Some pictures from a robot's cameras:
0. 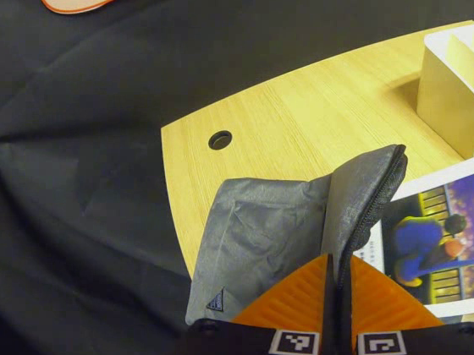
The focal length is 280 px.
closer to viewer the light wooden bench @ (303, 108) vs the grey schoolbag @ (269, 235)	The grey schoolbag.
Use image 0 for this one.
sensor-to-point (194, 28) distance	49.0 centimetres.
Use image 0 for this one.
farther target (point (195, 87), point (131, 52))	Point (195, 87).
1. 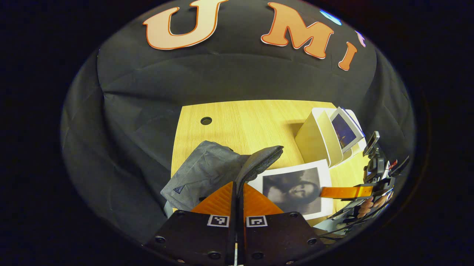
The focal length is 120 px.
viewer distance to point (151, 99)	51.2 centimetres.
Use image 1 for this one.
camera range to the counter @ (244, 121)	57.3 centimetres.
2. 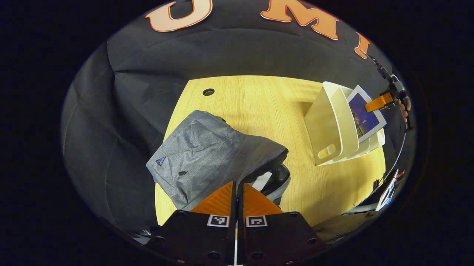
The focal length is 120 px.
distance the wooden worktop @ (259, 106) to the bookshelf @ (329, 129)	28.4 centimetres.
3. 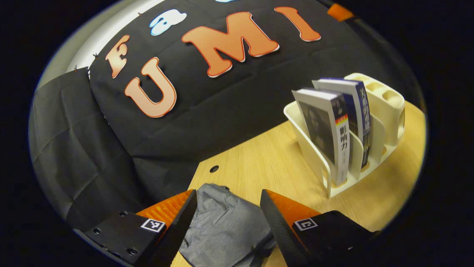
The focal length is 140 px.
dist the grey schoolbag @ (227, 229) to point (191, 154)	60.0 centimetres.
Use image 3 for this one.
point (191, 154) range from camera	79.0 centimetres.
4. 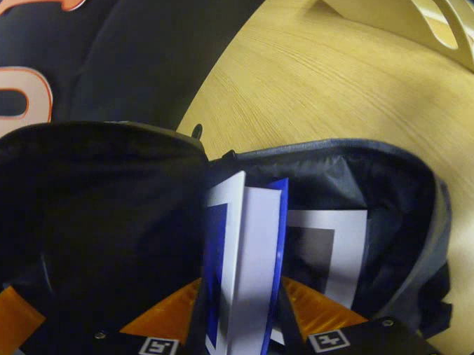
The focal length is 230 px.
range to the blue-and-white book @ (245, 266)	11.6 centimetres.
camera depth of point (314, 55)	26.8 centimetres.
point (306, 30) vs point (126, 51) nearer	Point (306, 30).
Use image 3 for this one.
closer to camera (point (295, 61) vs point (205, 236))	Point (205, 236).
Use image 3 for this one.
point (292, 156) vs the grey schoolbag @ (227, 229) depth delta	17.9 centimetres.
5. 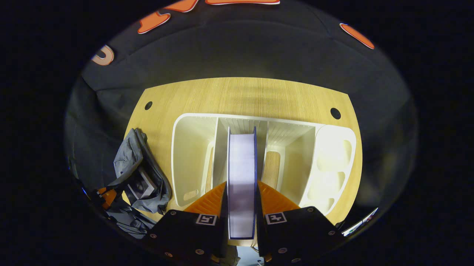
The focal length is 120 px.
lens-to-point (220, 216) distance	7.6 centimetres.
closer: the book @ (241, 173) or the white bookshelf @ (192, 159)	The book.
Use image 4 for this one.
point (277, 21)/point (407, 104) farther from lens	Point (277, 21).
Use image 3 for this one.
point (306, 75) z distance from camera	53.6 centimetres.
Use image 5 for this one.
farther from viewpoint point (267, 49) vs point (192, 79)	Point (192, 79).
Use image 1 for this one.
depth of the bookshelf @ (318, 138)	35.3 centimetres.
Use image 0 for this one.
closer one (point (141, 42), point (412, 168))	Point (412, 168).
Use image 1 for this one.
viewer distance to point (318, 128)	35.0 centimetres.
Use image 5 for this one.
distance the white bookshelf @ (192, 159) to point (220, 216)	21.4 centimetres.
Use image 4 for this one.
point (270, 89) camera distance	34.0 centimetres.
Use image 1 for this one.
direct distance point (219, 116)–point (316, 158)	49.5 centimetres.
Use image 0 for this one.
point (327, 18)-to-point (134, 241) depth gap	25.9 centimetres.
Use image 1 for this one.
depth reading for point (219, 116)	59.1 centimetres.
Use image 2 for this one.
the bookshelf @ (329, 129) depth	25.9 centimetres.
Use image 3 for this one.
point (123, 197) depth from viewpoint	54.9 centimetres.
